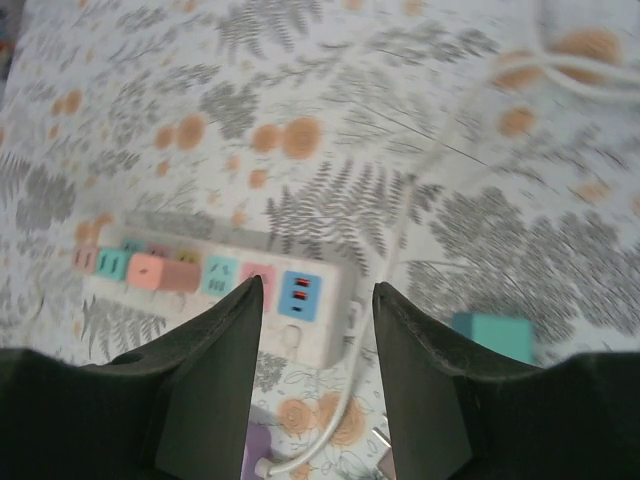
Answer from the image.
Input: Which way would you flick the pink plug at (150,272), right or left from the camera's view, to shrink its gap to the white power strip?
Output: right
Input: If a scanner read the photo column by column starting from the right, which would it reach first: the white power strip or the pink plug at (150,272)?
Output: the white power strip
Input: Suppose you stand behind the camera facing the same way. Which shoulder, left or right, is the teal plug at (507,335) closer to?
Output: right
